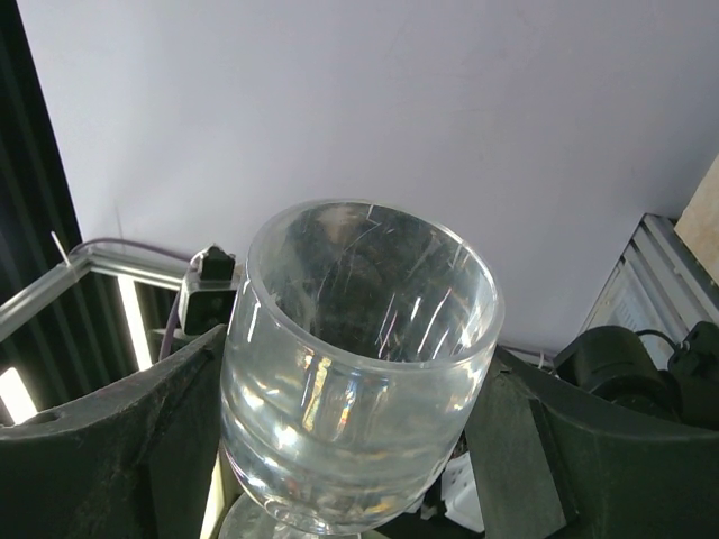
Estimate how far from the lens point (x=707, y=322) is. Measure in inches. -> About 16.8 inches
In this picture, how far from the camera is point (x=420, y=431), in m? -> About 0.101 metres
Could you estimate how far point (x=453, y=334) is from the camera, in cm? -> About 13.3 centimetres
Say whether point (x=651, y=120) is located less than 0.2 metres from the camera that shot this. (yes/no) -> No
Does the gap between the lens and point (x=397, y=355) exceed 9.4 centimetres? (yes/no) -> Yes
